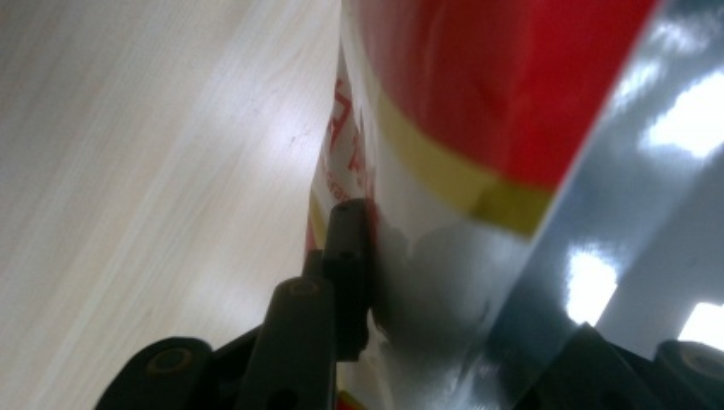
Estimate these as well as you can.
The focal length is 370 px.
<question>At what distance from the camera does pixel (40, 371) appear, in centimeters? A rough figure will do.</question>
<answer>Somewhere near 23 cm.</answer>
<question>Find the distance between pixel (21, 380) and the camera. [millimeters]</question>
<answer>Approximately 221 mm.</answer>
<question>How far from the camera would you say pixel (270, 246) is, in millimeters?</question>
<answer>459 mm or so.</answer>
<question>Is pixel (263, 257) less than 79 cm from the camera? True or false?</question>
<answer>true</answer>
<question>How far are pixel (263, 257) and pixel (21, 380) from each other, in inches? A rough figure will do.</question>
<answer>approx 10 in</answer>
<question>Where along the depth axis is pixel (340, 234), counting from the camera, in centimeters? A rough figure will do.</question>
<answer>Maybe 9 cm.</answer>
